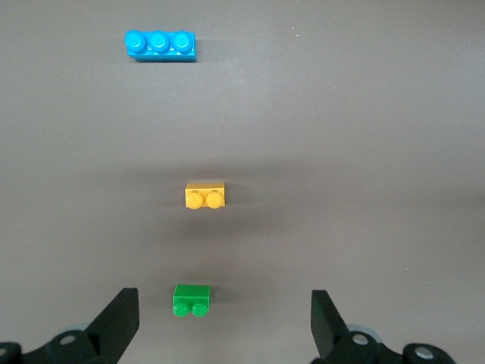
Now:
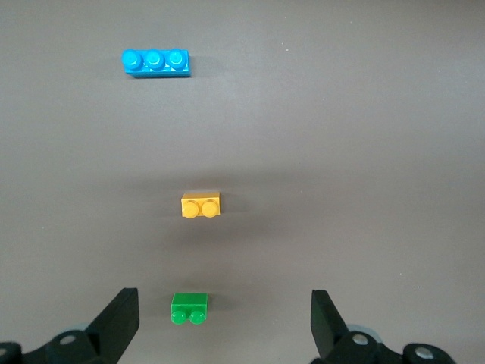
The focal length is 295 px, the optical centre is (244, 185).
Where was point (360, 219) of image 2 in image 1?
[367, 213]
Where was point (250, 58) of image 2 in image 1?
[259, 42]
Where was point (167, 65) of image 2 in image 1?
[172, 48]
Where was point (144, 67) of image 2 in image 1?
[148, 50]
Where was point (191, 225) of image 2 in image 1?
[195, 216]
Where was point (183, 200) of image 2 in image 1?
[187, 190]
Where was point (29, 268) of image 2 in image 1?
[28, 257]
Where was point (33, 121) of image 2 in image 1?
[32, 105]
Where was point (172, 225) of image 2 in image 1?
[175, 216]
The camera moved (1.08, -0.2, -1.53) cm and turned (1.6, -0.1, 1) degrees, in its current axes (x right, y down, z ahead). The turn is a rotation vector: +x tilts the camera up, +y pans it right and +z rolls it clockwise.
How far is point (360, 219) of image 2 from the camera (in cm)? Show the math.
Same point in image 1: (367, 213)
Lens distortion: small
With the camera's turn undone = (367, 213) rotated by (-1.6, 0.1, -1) degrees = (369, 219)
Disparity in x = 369 - 360 = 9 px, too small to triangulate
Estimated depth ≈ 55.9 cm
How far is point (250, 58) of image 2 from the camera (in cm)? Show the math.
Same point in image 1: (259, 42)
Lens distortion: small
With the camera's turn undone = (259, 42) rotated by (-1.6, 0.1, -1) degrees = (257, 52)
Disparity in x = 257 - 250 = 7 px, too small to triangulate
Estimated depth ≈ 48.0 cm
